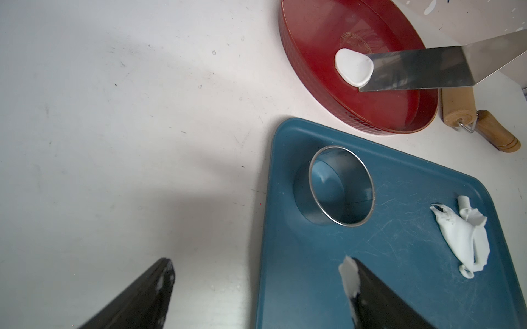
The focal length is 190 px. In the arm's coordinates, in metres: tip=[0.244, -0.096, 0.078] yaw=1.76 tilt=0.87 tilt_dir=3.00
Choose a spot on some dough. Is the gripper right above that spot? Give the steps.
Dough: at (462, 236)
Spot straight below the gripper: (230, 251)
Offset right in the picture ~ 0.288 m
Offset up in the picture ~ 0.007 m
Picture right, in the arm's axes = (cos(yaw), sin(yaw)) = (cos(1.76), sin(1.76)) = (-0.188, 0.982)
Picture up, in the arm's axes = (-sin(yaw), cos(yaw)) = (-0.982, -0.188)
Move = offset right * picture right + offset up * picture up = 0.288 * (-0.188, 0.982) + 0.007 * (-0.982, -0.188) = (-0.061, 0.281) m
Target = tip + move = (0.244, -0.096) + (-0.061, 0.281) = (0.183, 0.185) m
Length of the move = sqrt((-0.061)**2 + 0.281**2) = 0.288 m
Lined up (within 0.02 m)? 0.288 >= 0.02, so no
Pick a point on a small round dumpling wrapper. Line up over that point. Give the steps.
Small round dumpling wrapper: at (353, 68)
Spot straight below the gripper: (230, 251)
Offset right in the picture ~ 0.176 m
Offset up in the picture ~ 0.234 m
Picture right, in the arm's axes = (cos(yaw), sin(yaw)) = (cos(1.76), sin(1.76)) = (-0.188, 0.982)
Picture up, in the arm's axes = (-sin(yaw), cos(yaw)) = (-0.982, -0.188)
Move = offset right * picture right + offset up * picture up = 0.176 * (-0.188, 0.982) + 0.234 * (-0.982, -0.188) = (-0.263, 0.129) m
Target = tip + move = (0.244, -0.096) + (-0.263, 0.129) = (-0.019, 0.033) m
Length of the move = sqrt((-0.263)**2 + 0.129**2) = 0.293 m
Lined up already (within 0.02 m)? 0.293 >= 0.02, so no
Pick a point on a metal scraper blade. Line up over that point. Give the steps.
Metal scraper blade: at (413, 71)
Spot straight below the gripper: (230, 251)
Offset right in the picture ~ 0.244 m
Offset up in the picture ~ 0.217 m
Picture right, in the arm's axes = (cos(yaw), sin(yaw)) = (cos(1.76), sin(1.76)) = (-0.188, 0.982)
Picture up, in the arm's axes = (-sin(yaw), cos(yaw)) = (-0.982, -0.188)
Move = offset right * picture right + offset up * picture up = 0.244 * (-0.188, 0.982) + 0.217 * (-0.982, -0.188) = (-0.259, 0.199) m
Target = tip + move = (0.244, -0.096) + (-0.259, 0.199) = (-0.015, 0.103) m
Length of the move = sqrt((-0.259)**2 + 0.199**2) = 0.327 m
Lined up already (within 0.02 m)? 0.327 >= 0.02, so no
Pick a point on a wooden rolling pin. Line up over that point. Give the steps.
Wooden rolling pin: at (458, 108)
Spot straight below the gripper: (230, 251)
Offset right in the picture ~ 0.377 m
Offset up in the picture ~ 0.198 m
Picture right, in the arm's axes = (cos(yaw), sin(yaw)) = (cos(1.76), sin(1.76)) = (-0.188, 0.982)
Picture up, in the arm's axes = (-sin(yaw), cos(yaw)) = (-0.982, -0.188)
Move = offset right * picture right + offset up * picture up = 0.377 * (-0.188, 0.982) + 0.198 * (-0.982, -0.188) = (-0.265, 0.333) m
Target = tip + move = (0.244, -0.096) + (-0.265, 0.333) = (-0.021, 0.237) m
Length of the move = sqrt((-0.265)**2 + 0.333**2) = 0.426 m
Lined up already (within 0.02 m)? 0.426 >= 0.02, so no
